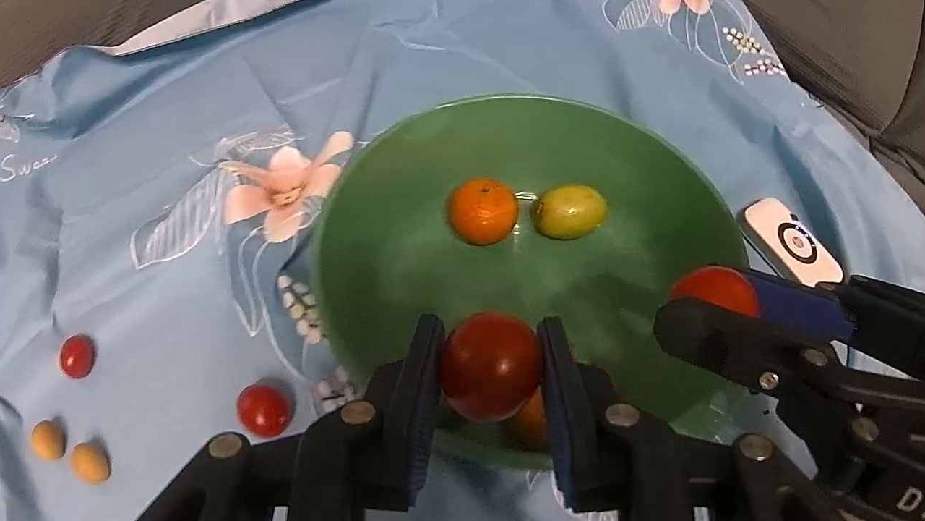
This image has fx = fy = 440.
Of the pair the yellow-green fruit at pixel (572, 210) and the glossy red round fruit at pixel (492, 357), the one farther out is the yellow-green fruit.
From the image, the width of the yellow-green fruit at pixel (572, 210) is estimated at 4.6 cm.
